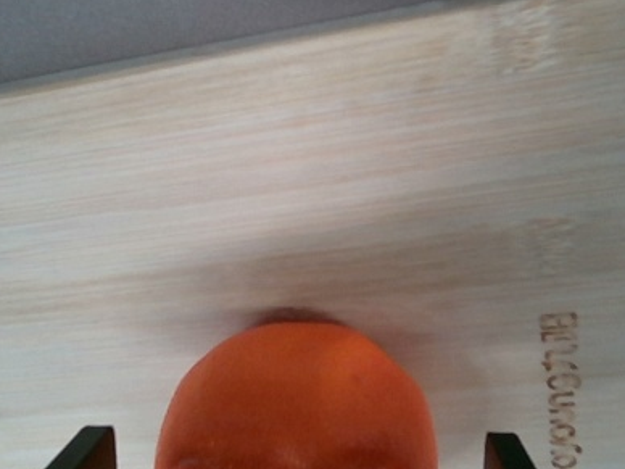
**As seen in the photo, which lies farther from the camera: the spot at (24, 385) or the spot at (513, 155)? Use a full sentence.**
Of the spot at (24, 385) and the spot at (513, 155), the more remote from the camera is the spot at (24, 385).

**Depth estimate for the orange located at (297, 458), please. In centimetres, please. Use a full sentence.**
The orange located at (297, 458) lies at roughly 13.9 cm from the camera.

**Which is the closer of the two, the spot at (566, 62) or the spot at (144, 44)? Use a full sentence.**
Of the spot at (566, 62) and the spot at (144, 44), the one in front from the camera's view is the spot at (566, 62).

